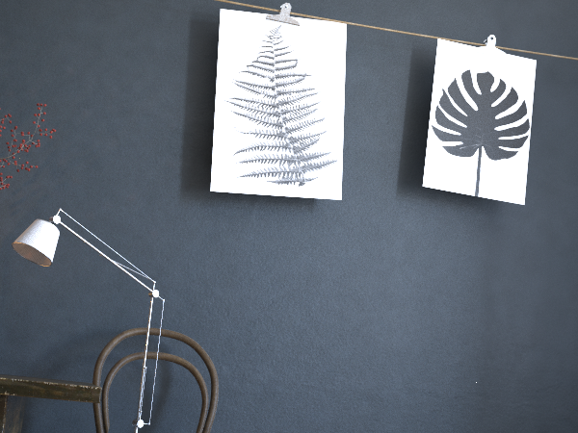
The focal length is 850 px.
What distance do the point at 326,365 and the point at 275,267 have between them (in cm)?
38

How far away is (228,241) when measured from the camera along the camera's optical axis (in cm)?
297

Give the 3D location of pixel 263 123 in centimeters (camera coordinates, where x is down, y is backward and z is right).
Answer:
(-32, -299, -9)

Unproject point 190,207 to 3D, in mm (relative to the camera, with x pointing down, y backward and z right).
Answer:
(-31, -2962, -344)

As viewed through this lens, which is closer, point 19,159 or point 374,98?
point 19,159

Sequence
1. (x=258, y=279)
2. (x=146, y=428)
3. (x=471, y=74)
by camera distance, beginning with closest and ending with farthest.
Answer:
(x=146, y=428), (x=258, y=279), (x=471, y=74)

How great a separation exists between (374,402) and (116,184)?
118cm

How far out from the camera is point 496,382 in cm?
313

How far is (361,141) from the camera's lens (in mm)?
3168

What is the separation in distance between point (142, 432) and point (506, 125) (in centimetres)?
172

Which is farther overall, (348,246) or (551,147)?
(551,147)

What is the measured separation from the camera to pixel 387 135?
320 centimetres

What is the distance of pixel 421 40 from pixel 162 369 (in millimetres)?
1575

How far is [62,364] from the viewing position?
2759 mm

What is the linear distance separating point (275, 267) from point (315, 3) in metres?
1.01

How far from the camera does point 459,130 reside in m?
3.15

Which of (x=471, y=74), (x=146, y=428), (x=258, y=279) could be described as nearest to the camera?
(x=146, y=428)

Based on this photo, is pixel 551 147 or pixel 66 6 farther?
pixel 551 147

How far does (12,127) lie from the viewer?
286 centimetres

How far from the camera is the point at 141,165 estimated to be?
2.94 meters

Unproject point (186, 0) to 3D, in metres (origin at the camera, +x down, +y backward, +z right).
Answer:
(-0.78, -3.10, -0.37)

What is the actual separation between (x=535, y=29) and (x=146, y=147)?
5.32 feet

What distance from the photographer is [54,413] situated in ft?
8.95
